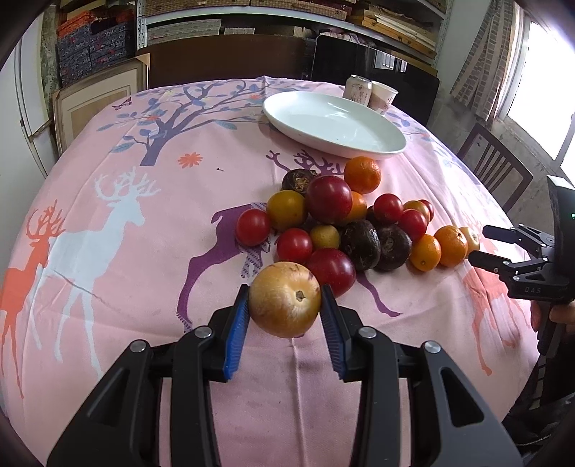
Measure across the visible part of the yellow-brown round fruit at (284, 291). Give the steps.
True size ≈ 4.0 cm
Opposite edges: (282, 338), (286, 261)
Size in the image = sqrt((286 - 282)^2 + (338 - 261)^2) = 77 px
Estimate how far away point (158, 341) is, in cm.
12.6
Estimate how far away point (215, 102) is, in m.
0.39
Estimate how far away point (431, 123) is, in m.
1.27
